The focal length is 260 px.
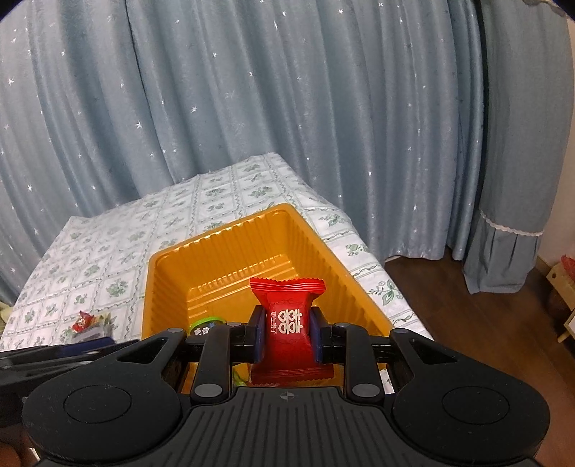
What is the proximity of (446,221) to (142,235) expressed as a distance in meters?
1.282

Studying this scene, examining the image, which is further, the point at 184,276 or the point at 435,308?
the point at 435,308

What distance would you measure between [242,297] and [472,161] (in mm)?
1139

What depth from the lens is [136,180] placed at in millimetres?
756

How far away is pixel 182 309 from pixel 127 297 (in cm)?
14.4

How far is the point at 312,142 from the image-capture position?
901mm

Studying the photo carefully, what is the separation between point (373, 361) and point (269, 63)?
0.884 metres

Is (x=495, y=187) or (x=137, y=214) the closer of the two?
(x=137, y=214)

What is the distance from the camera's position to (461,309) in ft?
3.493

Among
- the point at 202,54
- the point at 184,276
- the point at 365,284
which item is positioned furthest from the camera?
the point at 202,54

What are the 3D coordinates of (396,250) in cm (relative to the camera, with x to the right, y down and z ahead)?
(58.3, 0.9, 134.6)

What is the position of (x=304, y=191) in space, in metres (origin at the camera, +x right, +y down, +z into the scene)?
(0.037, -0.115, 0.533)

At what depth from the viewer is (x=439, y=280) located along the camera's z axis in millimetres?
1227

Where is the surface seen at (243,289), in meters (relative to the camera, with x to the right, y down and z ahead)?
(-0.058, 0.055, 0.358)

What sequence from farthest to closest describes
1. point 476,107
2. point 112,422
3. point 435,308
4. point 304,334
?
1. point 435,308
2. point 476,107
3. point 304,334
4. point 112,422

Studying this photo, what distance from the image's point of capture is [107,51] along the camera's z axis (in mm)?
486

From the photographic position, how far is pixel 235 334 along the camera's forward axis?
0.096 m

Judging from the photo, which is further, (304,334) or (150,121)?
(150,121)

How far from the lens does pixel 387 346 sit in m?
0.085

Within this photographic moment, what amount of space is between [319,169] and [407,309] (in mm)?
782

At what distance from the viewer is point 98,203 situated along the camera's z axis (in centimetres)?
78.5

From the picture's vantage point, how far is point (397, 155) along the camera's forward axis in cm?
102.5

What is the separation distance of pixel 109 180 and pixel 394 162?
44.09 inches
